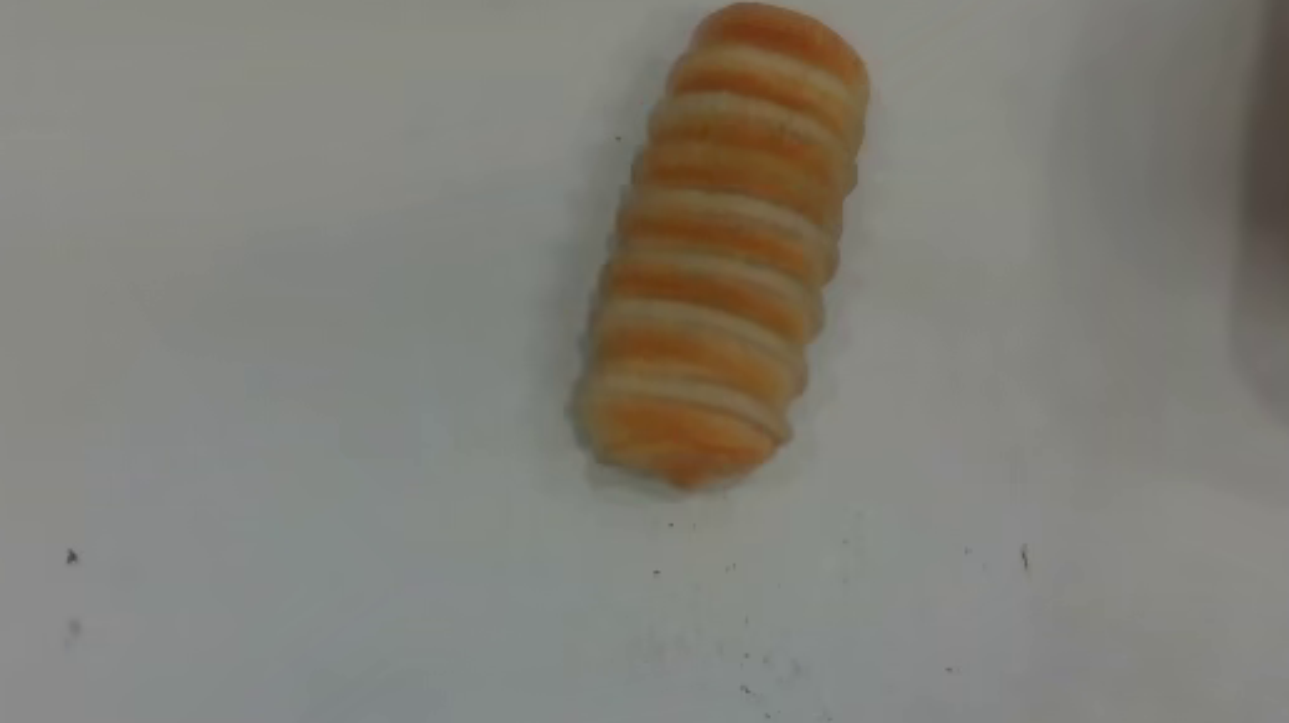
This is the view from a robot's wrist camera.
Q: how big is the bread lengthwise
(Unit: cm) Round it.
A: 14 centimeters
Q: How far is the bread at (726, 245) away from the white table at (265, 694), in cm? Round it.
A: 18 centimeters
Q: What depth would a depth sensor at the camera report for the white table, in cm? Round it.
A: 43 centimeters
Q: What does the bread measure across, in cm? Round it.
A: 6 centimeters
